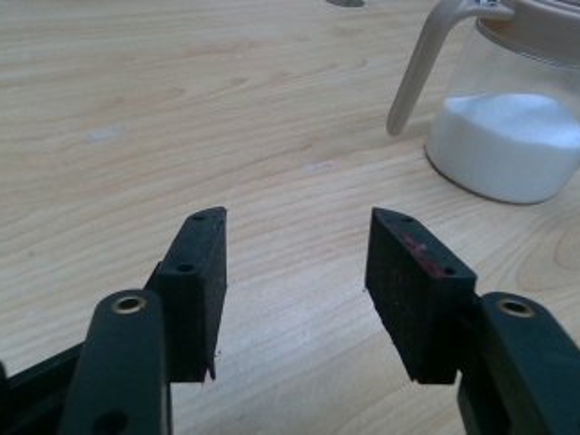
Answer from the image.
In terms of distance to the camera, between the spot at (38,111) and the spot at (486,401) the larger belongs to the spot at (38,111).
The distance between the lens and the spot at (544,321) is 0.066 m.
The spot at (102,243) appears at a camera distance of 0.168 m.
Along the camera's viewing axis, the spot at (475,165) is 0.216 m out.
The spot at (303,189) sits 0.211 m from the camera.
The spot at (405,325) lies at roughly 0.085 m from the camera.
